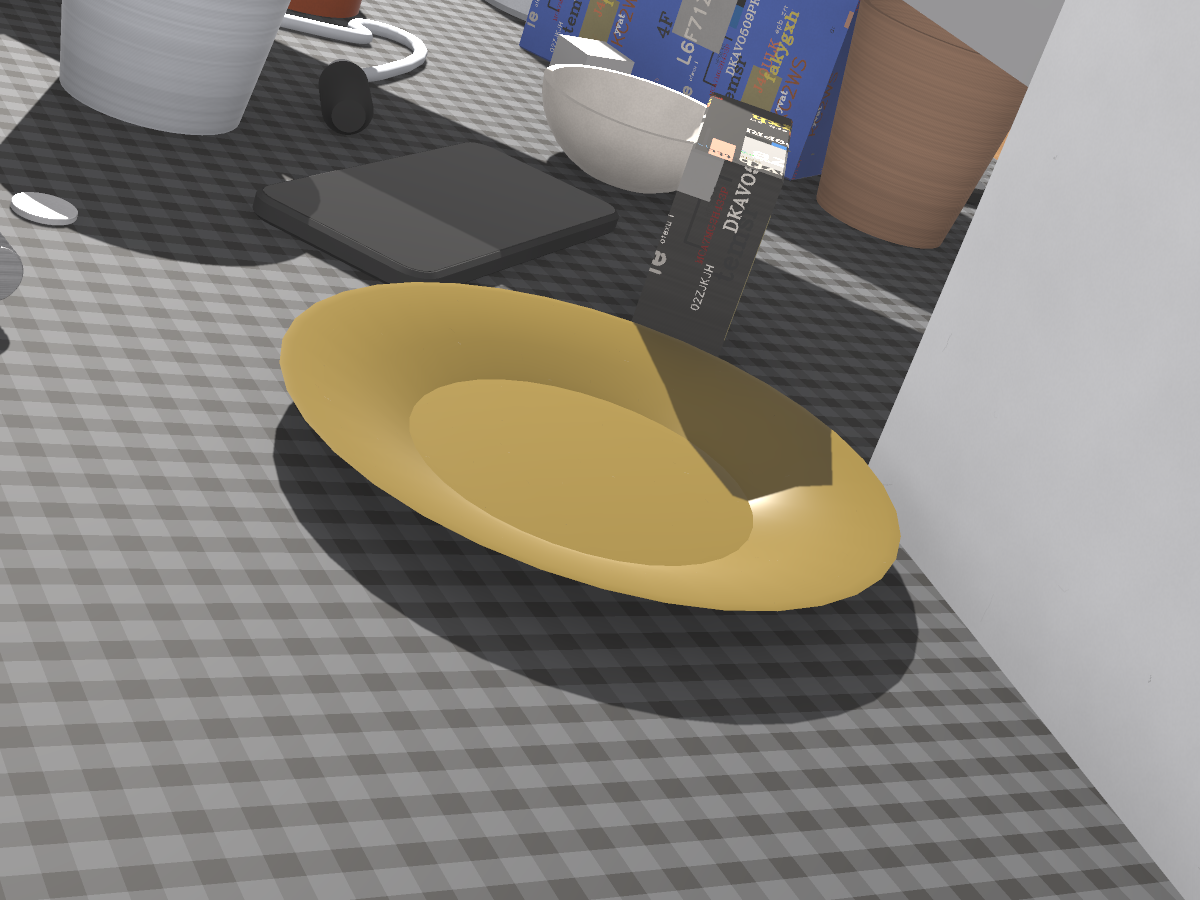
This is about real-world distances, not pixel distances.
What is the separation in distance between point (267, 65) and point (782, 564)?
0.371 metres

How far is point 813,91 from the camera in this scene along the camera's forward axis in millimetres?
811

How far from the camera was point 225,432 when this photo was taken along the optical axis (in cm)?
45.5

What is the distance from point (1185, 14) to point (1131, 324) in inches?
2.91

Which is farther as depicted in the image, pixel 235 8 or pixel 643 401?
pixel 235 8

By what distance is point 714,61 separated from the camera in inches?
32.81

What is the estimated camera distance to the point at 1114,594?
43.6cm

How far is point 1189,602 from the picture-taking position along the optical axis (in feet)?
1.356

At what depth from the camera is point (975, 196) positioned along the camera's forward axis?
887mm

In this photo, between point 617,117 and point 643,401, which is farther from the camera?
point 617,117

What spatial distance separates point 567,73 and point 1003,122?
0.181 m

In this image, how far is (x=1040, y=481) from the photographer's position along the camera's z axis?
0.467 metres

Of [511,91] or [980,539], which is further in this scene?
[511,91]

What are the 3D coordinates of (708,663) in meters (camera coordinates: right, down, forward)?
(0.025, 0.049, 0.429)

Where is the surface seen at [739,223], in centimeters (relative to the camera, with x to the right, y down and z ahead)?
(4.1, -6.7, 54.7)

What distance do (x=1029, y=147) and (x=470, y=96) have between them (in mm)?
347

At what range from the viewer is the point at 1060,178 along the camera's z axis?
0.475 metres
